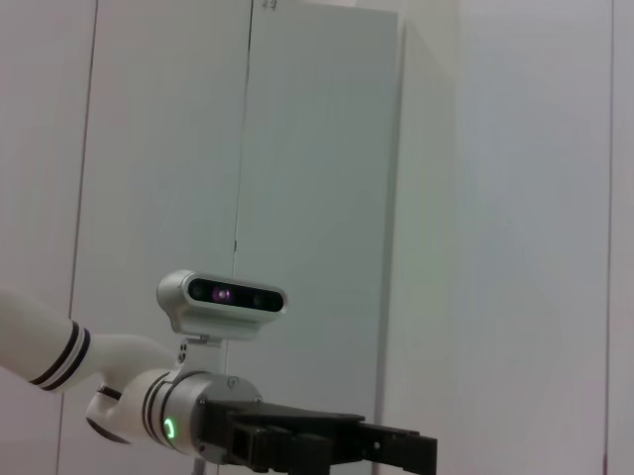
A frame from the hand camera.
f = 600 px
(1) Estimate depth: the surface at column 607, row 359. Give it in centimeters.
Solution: 62.8cm
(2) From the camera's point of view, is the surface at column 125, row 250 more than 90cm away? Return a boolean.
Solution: True
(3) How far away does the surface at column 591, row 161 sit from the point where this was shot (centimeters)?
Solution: 66.0cm
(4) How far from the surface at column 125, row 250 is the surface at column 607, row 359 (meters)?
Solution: 1.018m
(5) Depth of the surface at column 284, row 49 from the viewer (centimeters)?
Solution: 134.5cm
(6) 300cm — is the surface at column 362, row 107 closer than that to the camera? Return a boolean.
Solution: True
